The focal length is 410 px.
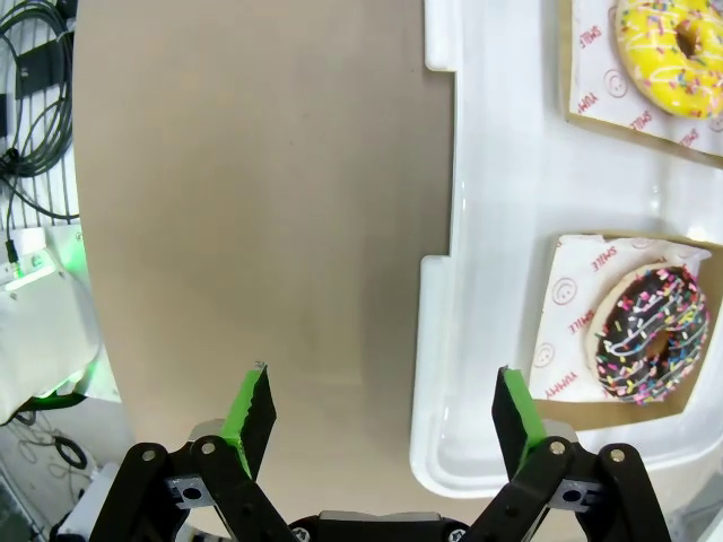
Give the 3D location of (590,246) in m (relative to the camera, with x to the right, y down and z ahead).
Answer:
(0.139, -0.020, 0.222)

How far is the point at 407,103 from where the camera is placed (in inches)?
8.42

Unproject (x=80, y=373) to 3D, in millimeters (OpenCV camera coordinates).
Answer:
(-373, 123, 443)

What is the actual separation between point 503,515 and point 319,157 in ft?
0.666

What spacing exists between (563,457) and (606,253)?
0.180 meters

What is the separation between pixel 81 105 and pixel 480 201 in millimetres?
274

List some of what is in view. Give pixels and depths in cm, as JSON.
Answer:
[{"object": "sprinkle donut", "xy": [651, 333], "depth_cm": 20.2}]

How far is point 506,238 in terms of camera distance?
0.228 m

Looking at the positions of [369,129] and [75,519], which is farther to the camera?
[75,519]

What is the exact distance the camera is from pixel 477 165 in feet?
0.705

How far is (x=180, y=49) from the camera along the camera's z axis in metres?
0.208

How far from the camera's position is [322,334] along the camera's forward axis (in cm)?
26.2

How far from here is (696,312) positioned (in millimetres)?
196

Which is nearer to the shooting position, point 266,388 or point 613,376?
point 266,388

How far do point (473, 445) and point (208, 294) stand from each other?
0.696ft

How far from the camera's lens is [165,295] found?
26.0 centimetres

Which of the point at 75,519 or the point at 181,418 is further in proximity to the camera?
the point at 75,519

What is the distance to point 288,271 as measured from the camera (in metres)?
0.249
